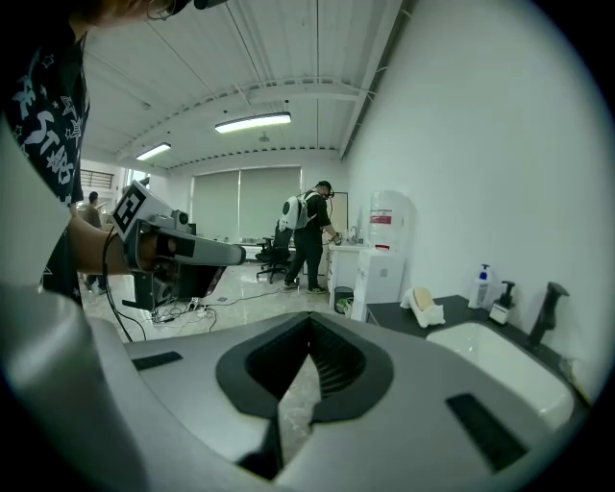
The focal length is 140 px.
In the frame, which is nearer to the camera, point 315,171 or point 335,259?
point 335,259

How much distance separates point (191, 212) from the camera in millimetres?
3522

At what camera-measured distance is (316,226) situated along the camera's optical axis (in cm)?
182.9

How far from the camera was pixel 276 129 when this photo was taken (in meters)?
2.34

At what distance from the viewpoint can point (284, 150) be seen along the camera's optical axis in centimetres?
322.9

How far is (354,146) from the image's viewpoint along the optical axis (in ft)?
7.84

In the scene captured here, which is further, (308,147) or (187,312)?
(308,147)

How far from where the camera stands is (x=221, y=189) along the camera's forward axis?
346.9 cm

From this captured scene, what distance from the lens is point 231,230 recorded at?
11.680 feet

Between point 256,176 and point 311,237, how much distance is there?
2.67 m

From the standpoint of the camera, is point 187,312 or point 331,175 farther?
point 331,175

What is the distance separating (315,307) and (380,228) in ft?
3.97

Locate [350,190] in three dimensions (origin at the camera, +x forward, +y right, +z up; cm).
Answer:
(275.9, 87.7, 102.4)

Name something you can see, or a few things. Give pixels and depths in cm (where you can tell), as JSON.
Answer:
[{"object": "backpack", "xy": [290, 213]}, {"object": "white water dispenser", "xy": [384, 255]}, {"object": "white sink", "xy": [490, 361]}, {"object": "black faucet", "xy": [546, 302]}, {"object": "small bin", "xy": [341, 299], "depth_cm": 159.1}, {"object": "dark counter", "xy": [405, 314], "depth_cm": 37.7}]

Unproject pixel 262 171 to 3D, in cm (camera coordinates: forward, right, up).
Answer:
(341.8, -113.6, 180.1)

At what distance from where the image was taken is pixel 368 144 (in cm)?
165.7

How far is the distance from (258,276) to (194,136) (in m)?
3.20

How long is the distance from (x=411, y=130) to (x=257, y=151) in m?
3.54
